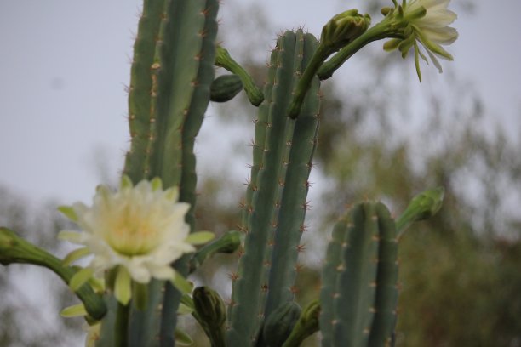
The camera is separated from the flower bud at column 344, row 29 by 1.75 m.
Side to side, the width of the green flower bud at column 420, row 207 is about 0.03 m.
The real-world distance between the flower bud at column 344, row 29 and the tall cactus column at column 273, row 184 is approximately 0.24 m.
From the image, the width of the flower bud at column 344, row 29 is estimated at 0.04 m.
